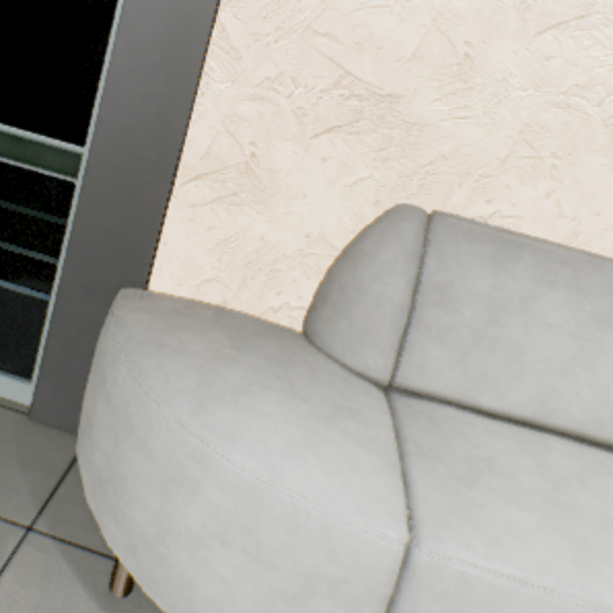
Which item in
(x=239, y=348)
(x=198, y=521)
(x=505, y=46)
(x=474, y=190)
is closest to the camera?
(x=198, y=521)

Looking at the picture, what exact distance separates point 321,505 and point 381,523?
118mm

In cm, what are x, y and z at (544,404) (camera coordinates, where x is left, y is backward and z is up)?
(-62, -195, -23)

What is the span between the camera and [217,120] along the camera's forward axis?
79.0 inches

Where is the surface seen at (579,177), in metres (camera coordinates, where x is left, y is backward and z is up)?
(-0.80, -2.05, 0.41)

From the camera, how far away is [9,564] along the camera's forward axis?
1771 millimetres

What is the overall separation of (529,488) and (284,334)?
75cm

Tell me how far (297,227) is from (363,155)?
309mm

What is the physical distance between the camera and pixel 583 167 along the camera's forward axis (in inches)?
80.4

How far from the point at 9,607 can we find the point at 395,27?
1850mm

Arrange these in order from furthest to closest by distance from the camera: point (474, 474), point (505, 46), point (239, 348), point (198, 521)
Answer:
point (505, 46) → point (239, 348) → point (474, 474) → point (198, 521)

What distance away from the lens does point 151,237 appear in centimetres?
210

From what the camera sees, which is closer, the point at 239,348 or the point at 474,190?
the point at 239,348

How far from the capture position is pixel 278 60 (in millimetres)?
1943

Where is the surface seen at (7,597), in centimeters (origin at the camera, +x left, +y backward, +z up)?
(74, -169, -68)

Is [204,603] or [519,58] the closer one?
[204,603]

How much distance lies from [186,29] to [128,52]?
0.20 m

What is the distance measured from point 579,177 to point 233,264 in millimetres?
1087

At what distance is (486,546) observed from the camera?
4.75ft

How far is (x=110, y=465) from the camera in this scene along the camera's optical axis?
65.8 inches

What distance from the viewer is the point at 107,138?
78.7 inches

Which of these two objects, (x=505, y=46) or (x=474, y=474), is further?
(x=505, y=46)

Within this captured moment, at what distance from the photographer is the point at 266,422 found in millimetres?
1545
